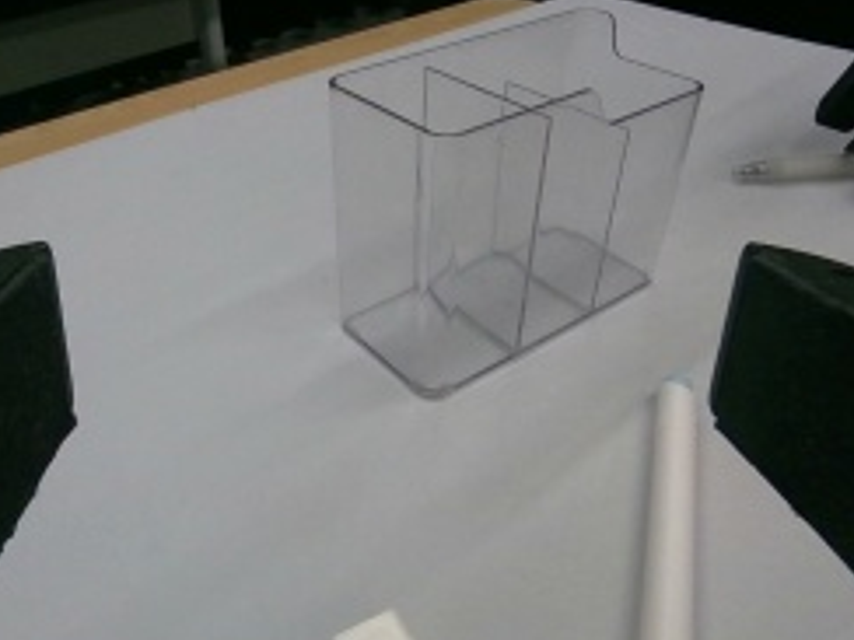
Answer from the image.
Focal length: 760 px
Measured across, the organizer at pixel (512, 131) comes to 0.134 metres.
From where the picture was taken, the organizer at pixel (512, 131) is about 0.224 metres away.
